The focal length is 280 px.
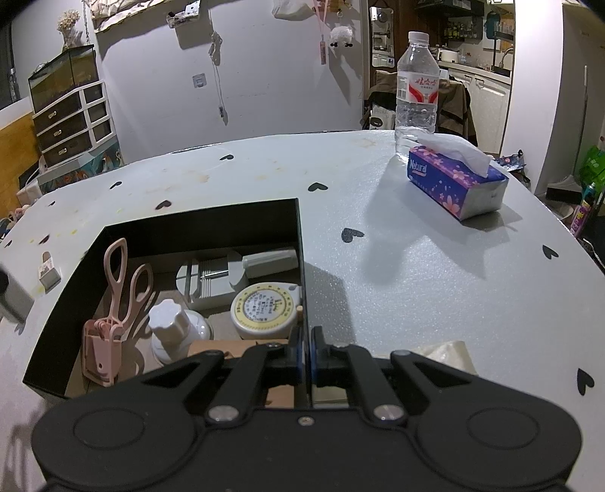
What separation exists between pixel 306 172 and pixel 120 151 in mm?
1170

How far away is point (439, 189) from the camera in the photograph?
31.5 centimetres

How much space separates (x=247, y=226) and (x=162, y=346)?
123 millimetres

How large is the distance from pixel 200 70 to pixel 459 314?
119.3cm

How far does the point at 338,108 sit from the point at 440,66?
184.6 centimetres

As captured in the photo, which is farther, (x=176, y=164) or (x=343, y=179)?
(x=176, y=164)

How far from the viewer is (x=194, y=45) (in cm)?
79.9

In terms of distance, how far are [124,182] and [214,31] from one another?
2.572ft

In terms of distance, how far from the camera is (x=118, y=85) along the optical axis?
843mm

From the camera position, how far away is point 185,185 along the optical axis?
1.383ft

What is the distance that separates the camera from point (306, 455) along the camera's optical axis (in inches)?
1.71

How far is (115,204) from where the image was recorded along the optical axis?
16.12 inches

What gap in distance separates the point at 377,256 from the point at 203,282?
0.163 metres

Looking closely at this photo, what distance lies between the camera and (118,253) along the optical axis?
23.5cm

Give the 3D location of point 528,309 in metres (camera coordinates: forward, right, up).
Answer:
(0.201, 0.204, -0.043)

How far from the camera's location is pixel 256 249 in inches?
9.83

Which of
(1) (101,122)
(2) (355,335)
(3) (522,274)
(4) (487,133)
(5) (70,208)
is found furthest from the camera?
(4) (487,133)

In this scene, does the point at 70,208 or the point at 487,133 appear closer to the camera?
the point at 70,208

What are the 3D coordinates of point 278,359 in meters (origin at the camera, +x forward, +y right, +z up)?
(0.088, -0.010, -0.032)

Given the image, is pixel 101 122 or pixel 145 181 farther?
pixel 101 122

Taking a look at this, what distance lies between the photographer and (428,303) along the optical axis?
221mm

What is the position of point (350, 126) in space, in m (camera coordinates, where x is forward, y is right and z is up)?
(1.083, 0.176, 0.575)

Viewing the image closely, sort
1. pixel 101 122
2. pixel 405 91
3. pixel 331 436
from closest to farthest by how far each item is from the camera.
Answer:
pixel 331 436 < pixel 405 91 < pixel 101 122
